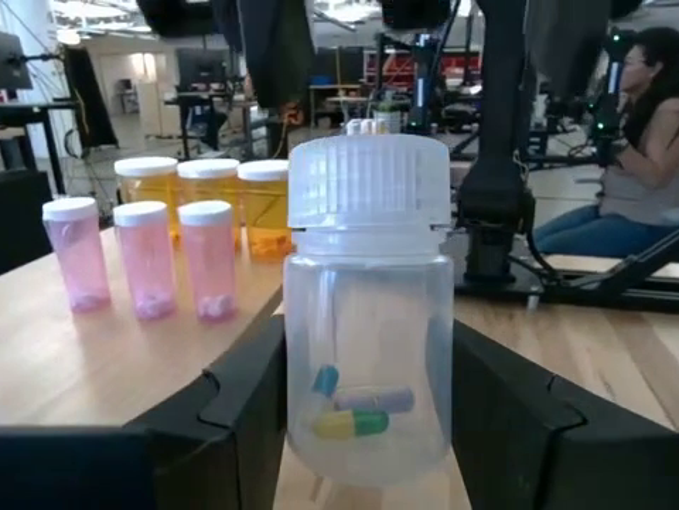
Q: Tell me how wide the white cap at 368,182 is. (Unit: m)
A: 0.017 m
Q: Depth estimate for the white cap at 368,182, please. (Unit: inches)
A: 3.5 in
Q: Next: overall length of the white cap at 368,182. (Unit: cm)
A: 3.3 cm
